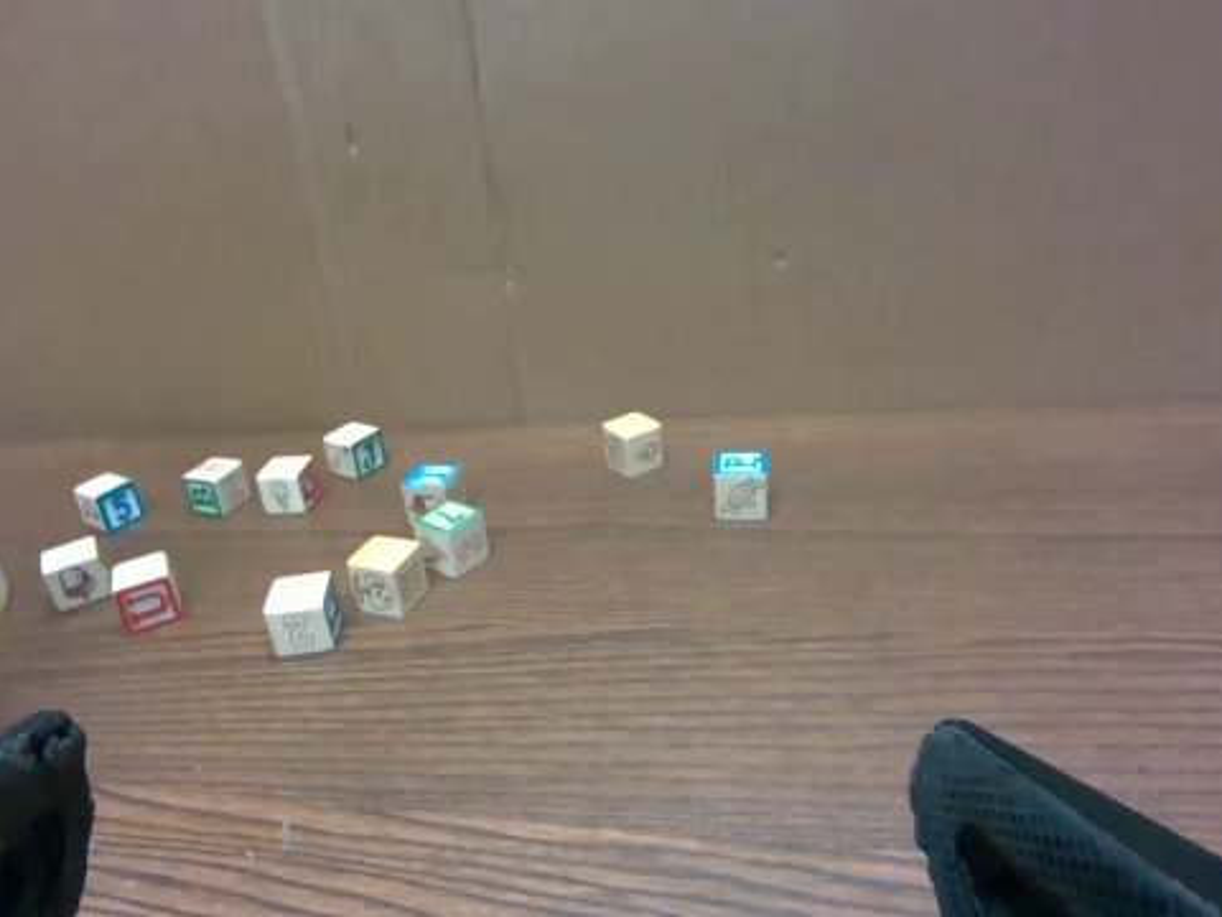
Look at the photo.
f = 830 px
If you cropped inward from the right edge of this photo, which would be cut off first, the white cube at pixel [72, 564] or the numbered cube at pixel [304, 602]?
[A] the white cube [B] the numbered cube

B

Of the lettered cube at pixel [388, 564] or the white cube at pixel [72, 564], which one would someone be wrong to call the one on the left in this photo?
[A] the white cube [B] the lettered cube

B

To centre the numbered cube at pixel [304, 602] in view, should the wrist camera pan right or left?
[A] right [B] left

B

